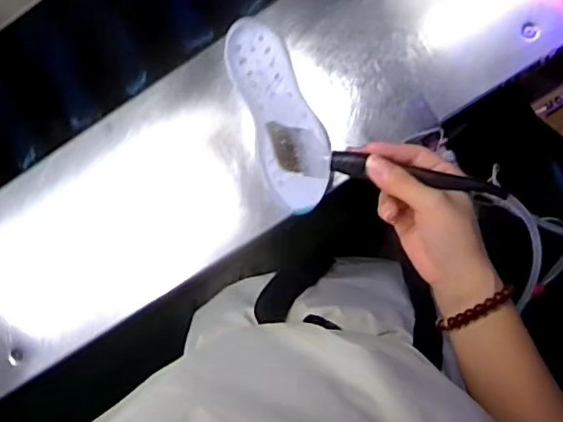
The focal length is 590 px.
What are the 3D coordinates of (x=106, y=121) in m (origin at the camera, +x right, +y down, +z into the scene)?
(-0.226, -0.115, 0.758)

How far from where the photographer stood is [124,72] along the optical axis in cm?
78.9

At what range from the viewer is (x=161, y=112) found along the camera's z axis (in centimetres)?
74.6

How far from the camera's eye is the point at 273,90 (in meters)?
0.711

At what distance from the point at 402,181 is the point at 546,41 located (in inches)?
15.67

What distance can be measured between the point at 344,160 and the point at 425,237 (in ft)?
0.265

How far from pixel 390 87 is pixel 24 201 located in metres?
0.493

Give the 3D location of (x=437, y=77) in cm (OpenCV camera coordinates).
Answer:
(19.0, -16.3, 71.4)

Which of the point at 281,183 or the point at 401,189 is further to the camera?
the point at 281,183

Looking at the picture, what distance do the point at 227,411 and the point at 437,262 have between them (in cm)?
20.9

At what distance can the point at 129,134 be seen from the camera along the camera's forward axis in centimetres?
75.6

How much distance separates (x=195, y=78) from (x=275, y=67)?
0.104 meters

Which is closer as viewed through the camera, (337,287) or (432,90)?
(337,287)

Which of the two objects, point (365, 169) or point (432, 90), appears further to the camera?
point (432, 90)

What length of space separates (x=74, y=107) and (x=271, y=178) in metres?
0.309

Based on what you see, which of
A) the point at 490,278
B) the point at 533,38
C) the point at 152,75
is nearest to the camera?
the point at 490,278

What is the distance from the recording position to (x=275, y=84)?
2.340 feet

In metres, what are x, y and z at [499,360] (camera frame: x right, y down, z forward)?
(0.153, 0.105, 0.413)

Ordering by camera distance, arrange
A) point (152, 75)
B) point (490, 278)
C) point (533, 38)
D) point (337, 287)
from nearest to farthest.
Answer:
point (490, 278) → point (337, 287) → point (533, 38) → point (152, 75)

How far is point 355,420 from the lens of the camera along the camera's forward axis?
0.284 m

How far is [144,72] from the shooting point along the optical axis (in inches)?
31.07

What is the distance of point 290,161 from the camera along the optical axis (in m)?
0.445

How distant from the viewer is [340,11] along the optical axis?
0.740m
